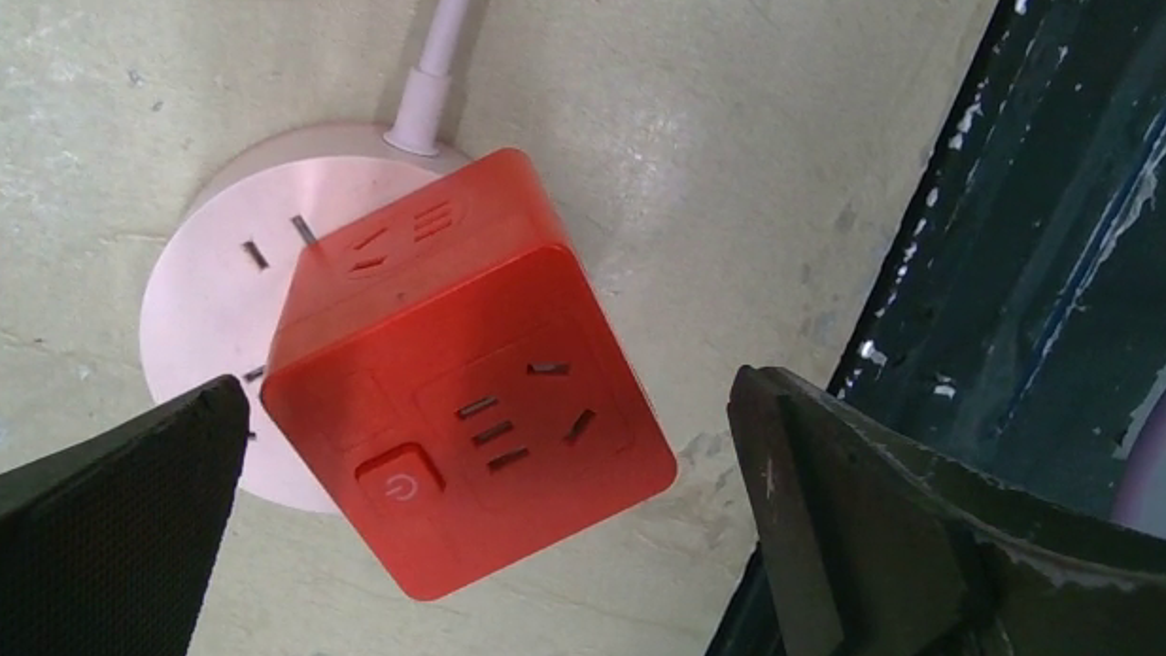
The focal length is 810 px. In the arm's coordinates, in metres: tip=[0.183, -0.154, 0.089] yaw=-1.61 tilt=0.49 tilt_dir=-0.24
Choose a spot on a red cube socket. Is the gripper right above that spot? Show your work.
Red cube socket: pixel (454, 399)
Going straight down, the gripper lands at: (503, 380)
Error right in the image ≈ -0.009 m
Error up in the image ≈ 0.000 m
Image right, in the arm's axes = (cos(yaw), sin(yaw)) = (cos(-1.61), sin(-1.61)) = (-0.039, -0.999)
Image up, in the arm's axes = (-sin(yaw), cos(yaw)) = (0.999, -0.039)
Move = error right * image right + error up * image up = -0.009 * (-0.039, -0.999) + 0.000 * (0.999, -0.039) = (0.000, 0.009) m
Target = tip + move = (0.183, -0.154) + (0.000, 0.009) = (0.183, -0.145) m
Distance to move = sqrt(0.000^2 + 0.009^2) = 0.009 m
Lined up (within 0.02 m)? 0.009 < 0.02, so yes
